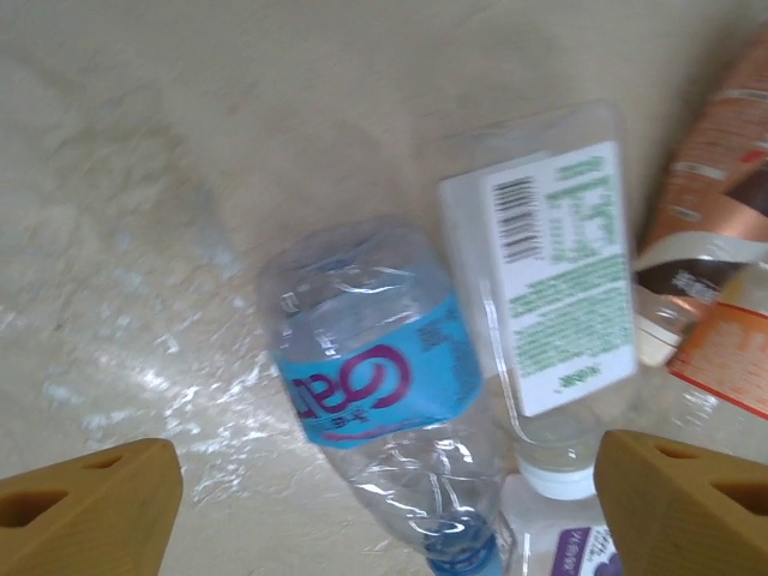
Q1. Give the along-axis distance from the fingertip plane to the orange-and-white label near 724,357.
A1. 105 millimeters ahead.

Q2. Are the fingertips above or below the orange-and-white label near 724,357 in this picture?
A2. The fingertips appear below the orange-and-white label near 724,357 in the picture.

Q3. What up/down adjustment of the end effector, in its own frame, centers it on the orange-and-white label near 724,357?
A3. The up/down offset of the orange-and-white label near 724,357 from the tool axis, in the gripper's own frame, is 49 millimeters down.

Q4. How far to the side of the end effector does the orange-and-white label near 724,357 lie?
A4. Roughly 154 millimeters right for the orange-and-white label near 724,357.

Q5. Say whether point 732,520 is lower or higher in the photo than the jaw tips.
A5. Point 732,520 is lower in the photo.

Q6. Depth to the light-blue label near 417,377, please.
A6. Its depth is about 147 millimeters.

